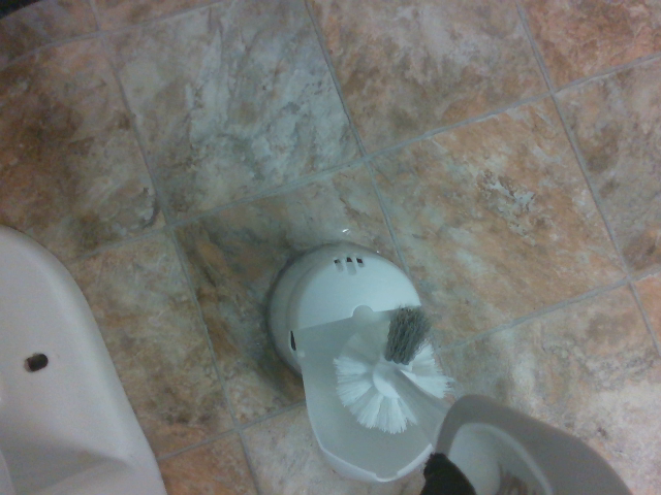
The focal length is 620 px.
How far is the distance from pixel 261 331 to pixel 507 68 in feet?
1.163

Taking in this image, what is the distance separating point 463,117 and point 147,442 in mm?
427

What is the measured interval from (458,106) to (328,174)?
0.475 feet

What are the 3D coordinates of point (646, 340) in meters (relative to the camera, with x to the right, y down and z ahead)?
(0.298, 0.095, 0.600)

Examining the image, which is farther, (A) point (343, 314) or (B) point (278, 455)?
(B) point (278, 455)

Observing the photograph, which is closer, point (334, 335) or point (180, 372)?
point (334, 335)

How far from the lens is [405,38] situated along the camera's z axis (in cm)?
62.5

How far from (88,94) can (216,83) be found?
0.122 m

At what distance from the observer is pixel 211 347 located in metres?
0.583

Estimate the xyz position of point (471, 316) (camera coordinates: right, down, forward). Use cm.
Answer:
(13.2, 7.2, 59.4)

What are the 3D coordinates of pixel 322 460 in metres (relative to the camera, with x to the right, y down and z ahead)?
(-0.008, 0.201, 0.576)

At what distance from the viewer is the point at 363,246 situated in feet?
1.961

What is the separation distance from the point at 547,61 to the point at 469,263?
0.220 meters

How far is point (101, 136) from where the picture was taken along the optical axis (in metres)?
0.602

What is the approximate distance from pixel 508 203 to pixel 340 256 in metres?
0.238

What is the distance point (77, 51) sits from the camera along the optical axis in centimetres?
60.9

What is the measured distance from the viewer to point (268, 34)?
621 millimetres

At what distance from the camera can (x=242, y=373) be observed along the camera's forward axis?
0.581 m

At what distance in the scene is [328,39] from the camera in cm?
62.3

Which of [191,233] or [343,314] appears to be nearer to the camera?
[343,314]

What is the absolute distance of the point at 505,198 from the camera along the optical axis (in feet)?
2.003
